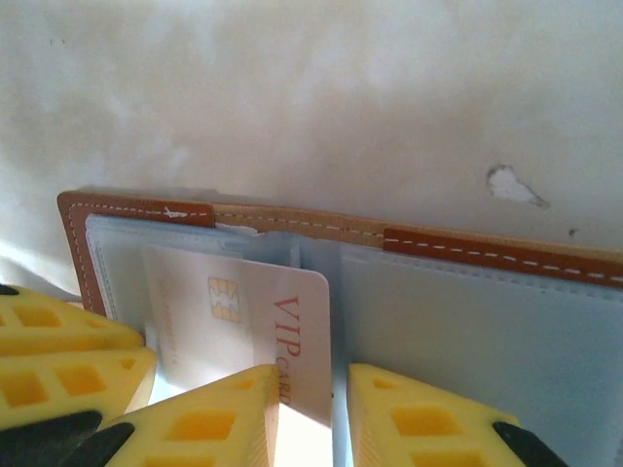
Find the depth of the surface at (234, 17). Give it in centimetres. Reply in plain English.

The surface at (234, 17) lies at roughly 8.1 centimetres from the camera.

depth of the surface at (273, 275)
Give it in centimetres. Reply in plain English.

The distance between the camera and the surface at (273, 275) comes out to 8.7 centimetres.

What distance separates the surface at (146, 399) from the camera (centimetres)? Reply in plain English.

The camera depth at the surface at (146, 399) is 10.0 centimetres.

